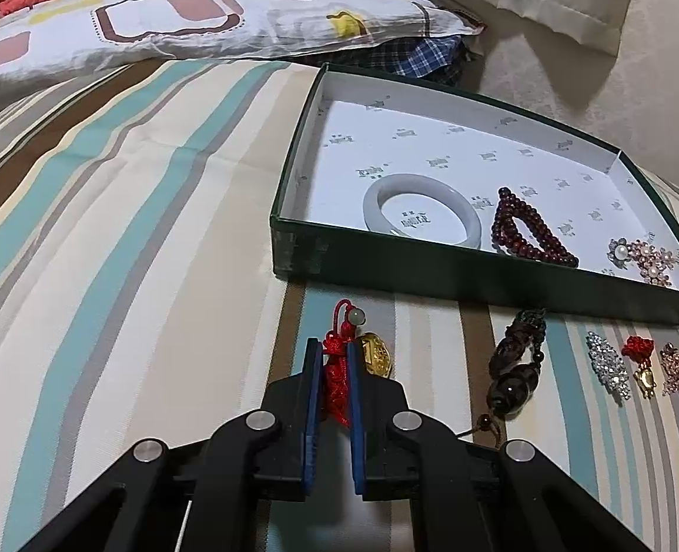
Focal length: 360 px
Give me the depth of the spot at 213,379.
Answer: approximately 129 millimeters
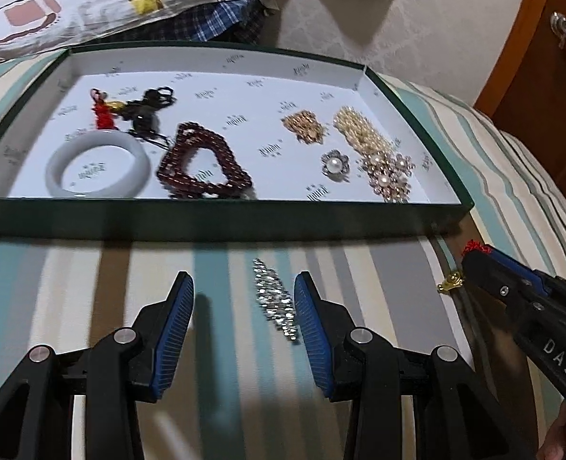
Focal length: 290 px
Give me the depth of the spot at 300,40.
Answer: approximately 830 millimeters
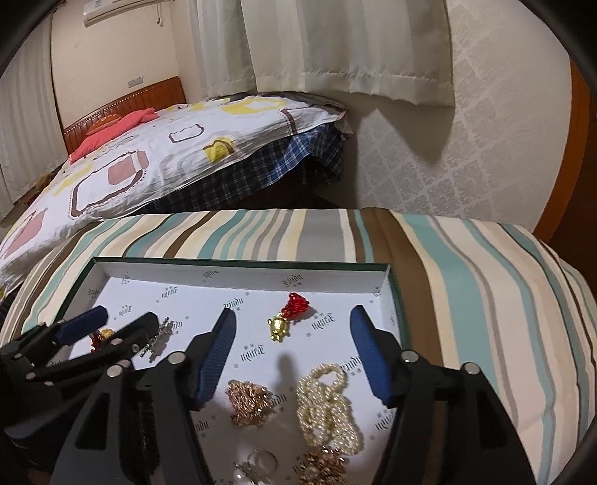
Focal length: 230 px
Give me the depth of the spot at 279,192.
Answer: approximately 802 millimeters
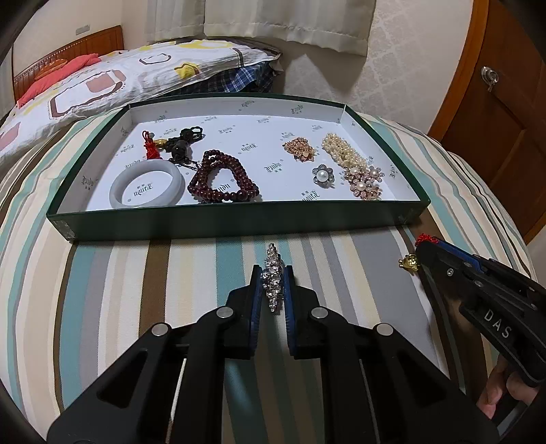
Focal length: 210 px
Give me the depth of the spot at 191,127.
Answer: approximately 219 millimeters
